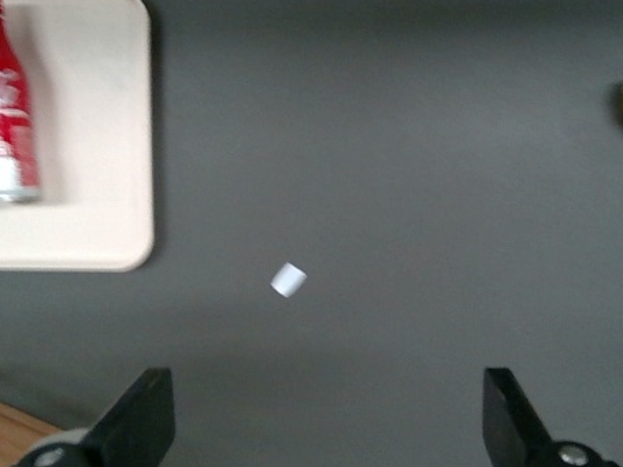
(1) Depth to pixel (x=106, y=271), please. Measure in cm. Return JSON.
Solution: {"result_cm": 52.8}
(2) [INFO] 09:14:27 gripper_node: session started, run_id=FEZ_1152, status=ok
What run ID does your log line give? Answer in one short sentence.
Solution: The run ID is FEZ_1152.
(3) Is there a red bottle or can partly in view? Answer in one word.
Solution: Yes
(4) Camera-to-pixel (x=267, y=7) range? Measure in cm. Return JSON.
Solution: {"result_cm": 48.9}
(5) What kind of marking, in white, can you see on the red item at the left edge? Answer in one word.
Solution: Lettering
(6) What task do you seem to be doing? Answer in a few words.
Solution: Picking up a small white object
(7) In this image, which is closer: pixel (x=217, y=284) or pixel (x=29, y=466)? Return JSON.
Solution: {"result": "pixel (x=29, y=466)"}
(8) If I'm looking through this camera, how far away is the tray at pixel (x=102, y=140)? Measure in cm. Return JSON.
Solution: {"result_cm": 51.5}
